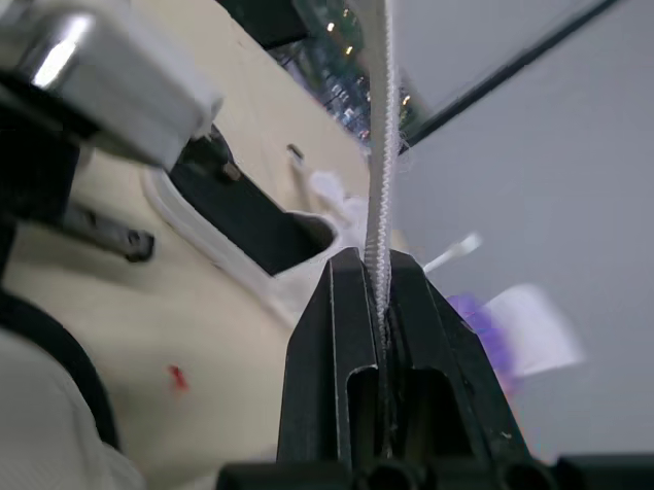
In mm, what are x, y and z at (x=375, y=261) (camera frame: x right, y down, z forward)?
(9, 3, 78)

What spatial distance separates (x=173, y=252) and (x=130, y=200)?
4.2cm

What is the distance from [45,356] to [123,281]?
0.060m

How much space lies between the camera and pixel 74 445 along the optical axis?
6.15 inches

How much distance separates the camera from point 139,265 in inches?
9.23

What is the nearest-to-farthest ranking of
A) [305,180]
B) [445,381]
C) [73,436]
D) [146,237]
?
[445,381], [73,436], [146,237], [305,180]

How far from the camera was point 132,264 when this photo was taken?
23.0 cm

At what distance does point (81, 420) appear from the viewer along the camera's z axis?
163 mm

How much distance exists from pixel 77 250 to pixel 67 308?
3.3 cm

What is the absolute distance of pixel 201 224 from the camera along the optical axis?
0.973ft

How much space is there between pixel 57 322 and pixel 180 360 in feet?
0.228

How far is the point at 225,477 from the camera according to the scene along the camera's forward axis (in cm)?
5.3

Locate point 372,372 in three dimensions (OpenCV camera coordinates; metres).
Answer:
(0.007, 0.019, 0.061)

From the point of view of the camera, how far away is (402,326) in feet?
0.220

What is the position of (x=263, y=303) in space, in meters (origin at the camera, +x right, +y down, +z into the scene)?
(-0.050, 0.046, 0.315)

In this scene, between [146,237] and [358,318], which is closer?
[358,318]

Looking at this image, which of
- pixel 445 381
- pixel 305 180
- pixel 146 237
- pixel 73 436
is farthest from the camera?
pixel 305 180

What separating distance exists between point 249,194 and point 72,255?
0.171 metres

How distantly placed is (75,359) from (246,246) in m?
0.164

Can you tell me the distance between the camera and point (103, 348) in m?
0.190

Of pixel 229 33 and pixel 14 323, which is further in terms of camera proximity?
pixel 229 33

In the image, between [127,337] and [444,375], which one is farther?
[127,337]

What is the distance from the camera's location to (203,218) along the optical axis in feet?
0.988
